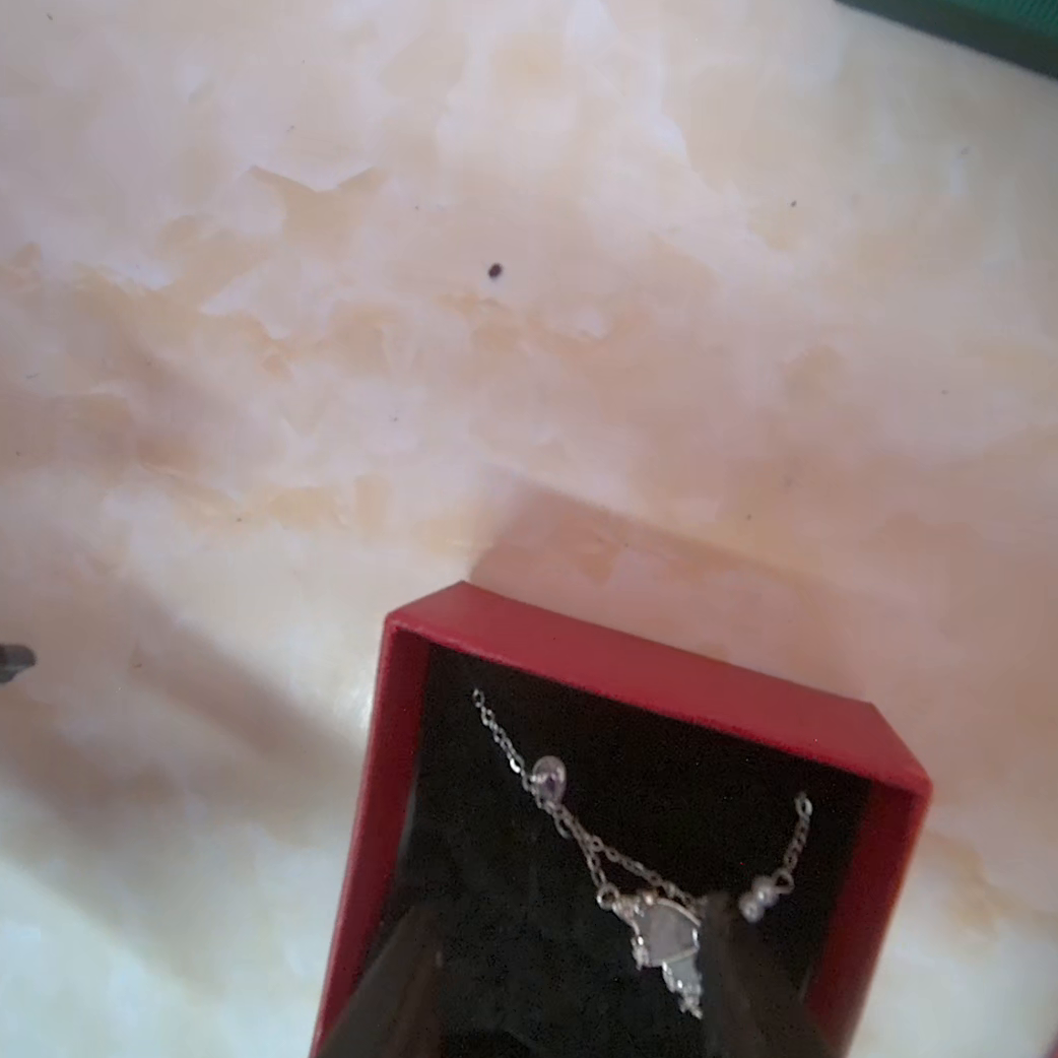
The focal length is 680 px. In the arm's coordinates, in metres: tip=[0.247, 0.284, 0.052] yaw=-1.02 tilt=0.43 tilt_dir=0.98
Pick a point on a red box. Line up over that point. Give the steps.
Red box: at (841, 739)
Where the gripper would land: (606, 814)
Error right in the picture ≈ 0.039 m
Error up in the picture ≈ 0.024 m
Picture right, in the arm's axes = (cos(yaw), sin(yaw)) = (cos(-1.02), sin(-1.02)) = (0.523, -0.852)
Picture up, in the arm's axes = (-sin(yaw), cos(yaw)) = (0.852, 0.523)
Move = error right * picture right + error up * picture up = 0.039 * (0.523, -0.852) + 0.024 * (0.852, 0.523) = (0.041, -0.021) m
Target = tip + move = (0.247, 0.284) + (0.041, -0.021) = (0.288, 0.263) m
Length of the move = sqrt(0.041^2 + (-0.021)^2) = 0.046 m
Lined up before the move (within 0.02 m)? 0.046 >= 0.02, so no
